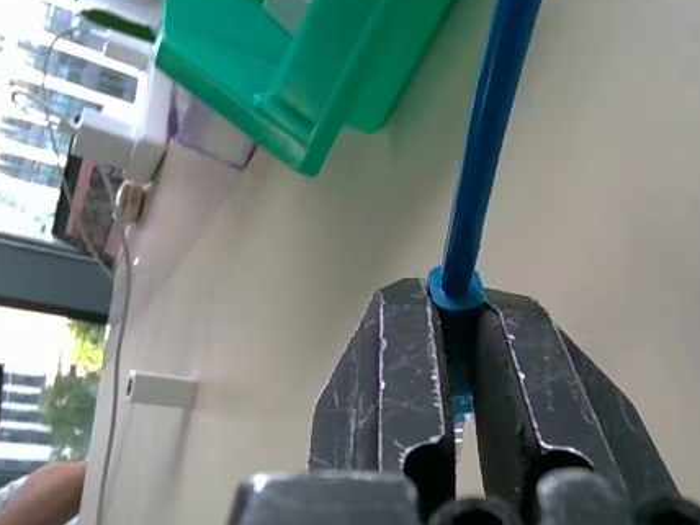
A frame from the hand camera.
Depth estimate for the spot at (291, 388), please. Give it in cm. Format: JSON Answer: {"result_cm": 26}
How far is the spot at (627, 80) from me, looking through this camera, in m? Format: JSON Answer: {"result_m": 0.14}
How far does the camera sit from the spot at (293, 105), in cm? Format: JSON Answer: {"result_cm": 22}
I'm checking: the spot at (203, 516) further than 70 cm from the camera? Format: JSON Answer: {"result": false}
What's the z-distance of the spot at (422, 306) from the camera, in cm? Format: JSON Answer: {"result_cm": 8}
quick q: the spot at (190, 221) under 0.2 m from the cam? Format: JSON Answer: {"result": false}
